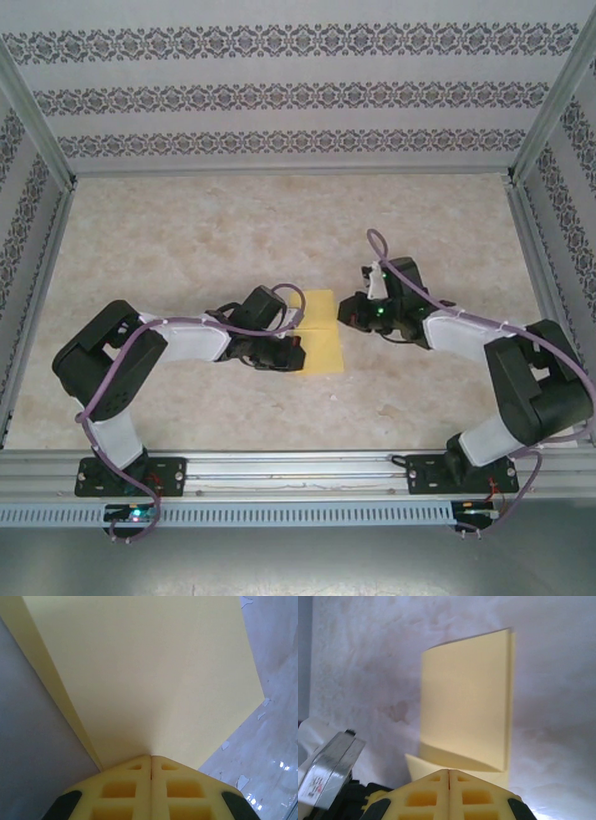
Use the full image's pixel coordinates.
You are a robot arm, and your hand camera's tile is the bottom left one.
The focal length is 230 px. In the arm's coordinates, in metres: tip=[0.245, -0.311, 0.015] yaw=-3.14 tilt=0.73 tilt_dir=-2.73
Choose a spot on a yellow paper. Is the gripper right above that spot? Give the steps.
Yellow paper: pixel (142, 654)
Spot straight below the gripper: (149, 766)
Error right in the image ~ -0.005 m
Error up in the image ~ 0.046 m
Image right, in the arm's axes = (cos(yaw), sin(yaw)) = (cos(-3.14), sin(-3.14)) = (-1.000, -0.002)
Image up, in the arm's axes = (-sin(yaw), cos(yaw)) = (0.002, -1.000)
Move = error right * image right + error up * image up = -0.005 * (-1.000, -0.002) + 0.046 * (0.002, -1.000) = (0.005, -0.046) m
Goal = tip + move = (0.245, -0.311) + (0.005, -0.046) = (0.250, -0.357) m
Length of the move = sqrt(0.005**2 + (-0.046)**2) = 0.046 m
Lined up (within 0.02 m)? 0.046 >= 0.02, so no
